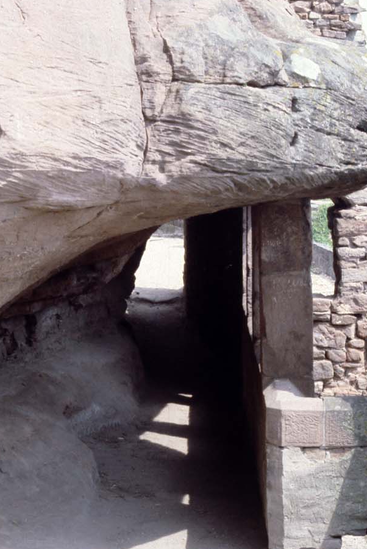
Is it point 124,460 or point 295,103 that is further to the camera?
point 124,460

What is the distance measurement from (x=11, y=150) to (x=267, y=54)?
192 centimetres

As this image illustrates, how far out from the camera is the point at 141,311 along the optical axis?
47.9 ft

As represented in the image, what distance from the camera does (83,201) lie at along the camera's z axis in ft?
15.2

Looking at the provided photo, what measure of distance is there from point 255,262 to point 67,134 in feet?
12.2

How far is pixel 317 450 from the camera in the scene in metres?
5.72

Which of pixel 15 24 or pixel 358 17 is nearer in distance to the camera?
pixel 15 24

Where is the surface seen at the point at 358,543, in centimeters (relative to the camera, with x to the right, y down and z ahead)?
(138, 212, 654)

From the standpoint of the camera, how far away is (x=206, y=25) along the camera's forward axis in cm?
510

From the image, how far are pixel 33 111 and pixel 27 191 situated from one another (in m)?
0.40

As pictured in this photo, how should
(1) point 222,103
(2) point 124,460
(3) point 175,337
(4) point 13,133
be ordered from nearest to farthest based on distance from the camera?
(4) point 13,133 → (1) point 222,103 → (2) point 124,460 → (3) point 175,337

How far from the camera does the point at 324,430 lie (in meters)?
5.72

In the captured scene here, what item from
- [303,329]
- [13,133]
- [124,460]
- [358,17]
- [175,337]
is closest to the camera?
[13,133]

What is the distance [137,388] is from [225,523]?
3.62 m

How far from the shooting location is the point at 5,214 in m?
4.48

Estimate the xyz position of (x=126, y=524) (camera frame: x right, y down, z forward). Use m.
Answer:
(-0.44, 1.96, 6.46)

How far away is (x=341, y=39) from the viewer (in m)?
10.6

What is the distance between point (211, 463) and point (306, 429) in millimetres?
2675

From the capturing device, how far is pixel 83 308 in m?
9.74

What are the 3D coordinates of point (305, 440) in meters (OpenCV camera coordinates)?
(0.83, 1.13, 5.70)

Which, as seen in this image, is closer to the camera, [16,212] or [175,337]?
[16,212]

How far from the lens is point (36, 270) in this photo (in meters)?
5.61

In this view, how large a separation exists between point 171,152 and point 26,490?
3.03 m
